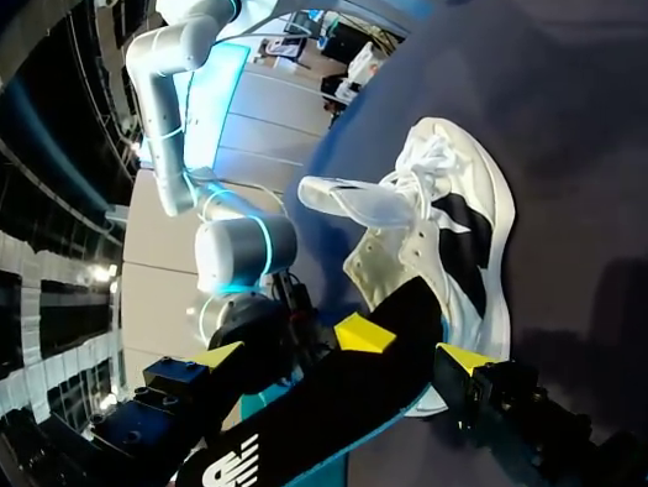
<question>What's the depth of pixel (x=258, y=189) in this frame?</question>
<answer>2.22 m.</answer>
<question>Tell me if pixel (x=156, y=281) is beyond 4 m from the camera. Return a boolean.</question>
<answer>False</answer>
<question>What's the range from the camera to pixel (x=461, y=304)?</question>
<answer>0.15 m.</answer>
